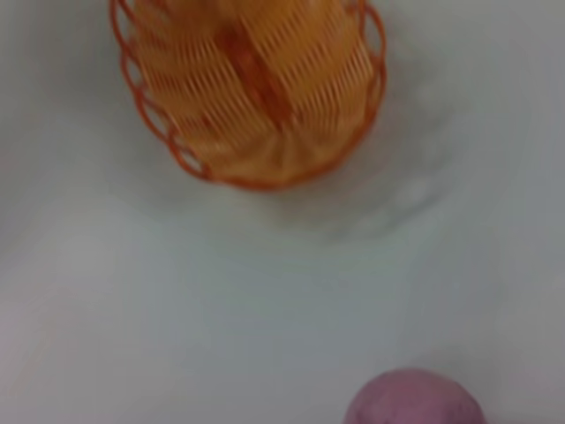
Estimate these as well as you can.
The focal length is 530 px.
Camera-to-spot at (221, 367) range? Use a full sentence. The range from the camera to the spot at (221, 367) is 11.5 inches.
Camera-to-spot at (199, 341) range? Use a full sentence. The range from the camera to the spot at (199, 341) is 11.8 inches.
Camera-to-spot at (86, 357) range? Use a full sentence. The range from the camera to the spot at (86, 357) is 12.2 inches.
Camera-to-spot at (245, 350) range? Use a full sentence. The range from the camera to the spot at (245, 350) is 11.5 inches.
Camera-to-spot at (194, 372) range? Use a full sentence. The range from the camera to the spot at (194, 372) is 11.6 inches.
